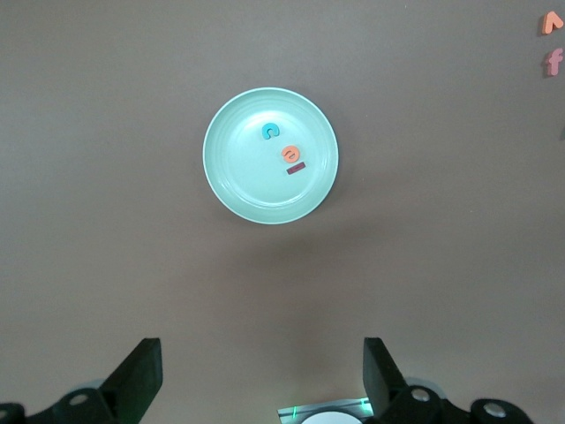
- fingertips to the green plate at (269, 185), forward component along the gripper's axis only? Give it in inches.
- Something like 14.6 in.
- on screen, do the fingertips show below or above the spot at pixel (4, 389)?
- In the photo, the fingertips are above the spot at pixel (4, 389).
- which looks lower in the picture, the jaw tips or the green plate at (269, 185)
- In the picture, the jaw tips appear lower than the green plate at (269, 185).
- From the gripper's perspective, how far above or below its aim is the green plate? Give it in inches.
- About 3.0 in up.
